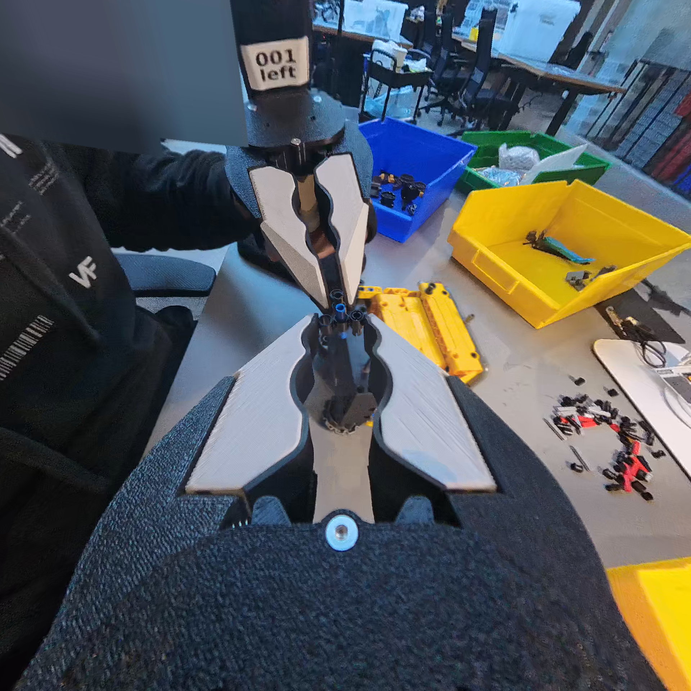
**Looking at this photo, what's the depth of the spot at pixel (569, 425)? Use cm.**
31.1 centimetres

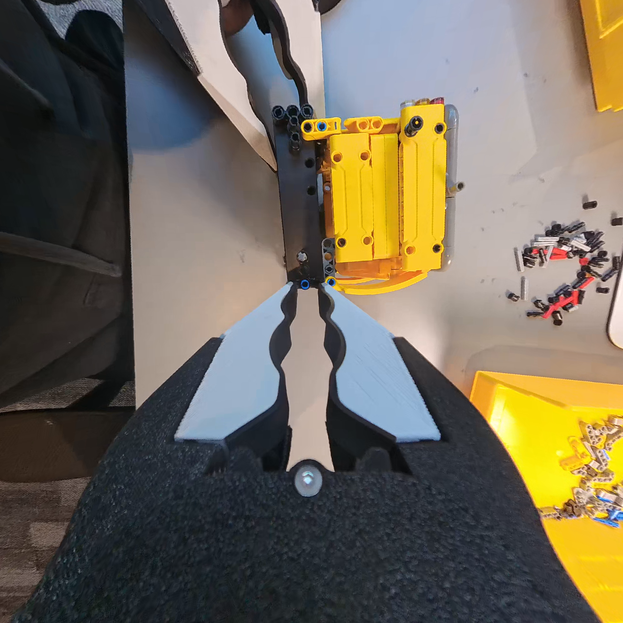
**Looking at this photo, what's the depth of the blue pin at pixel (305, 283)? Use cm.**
16.9 centimetres

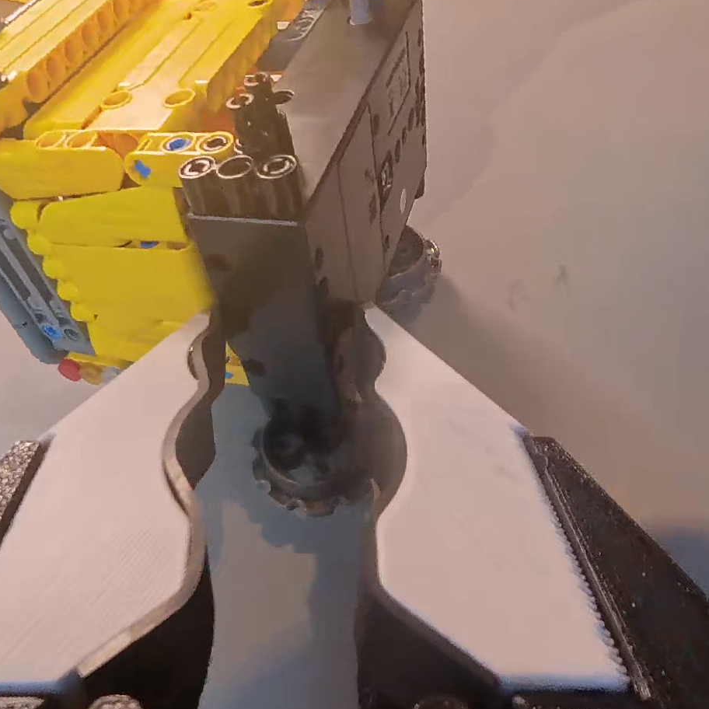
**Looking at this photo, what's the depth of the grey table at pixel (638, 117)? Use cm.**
27.1 centimetres

